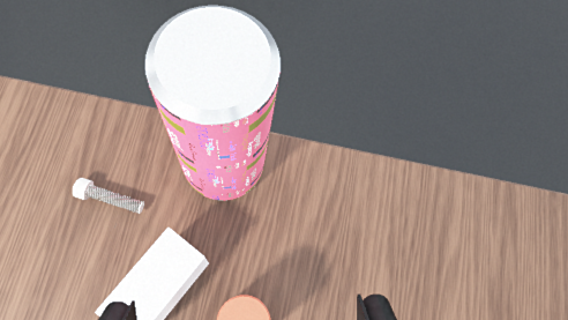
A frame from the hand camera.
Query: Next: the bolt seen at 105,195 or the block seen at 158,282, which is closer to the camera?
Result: Should be the block.
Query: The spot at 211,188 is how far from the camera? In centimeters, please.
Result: Looks like 26 centimeters.
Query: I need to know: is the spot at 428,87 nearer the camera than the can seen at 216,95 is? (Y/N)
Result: N.
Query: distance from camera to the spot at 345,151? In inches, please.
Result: I'd estimate 12 inches.
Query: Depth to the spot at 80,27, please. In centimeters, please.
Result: 110 centimeters or so.
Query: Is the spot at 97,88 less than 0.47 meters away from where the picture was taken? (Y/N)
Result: N.
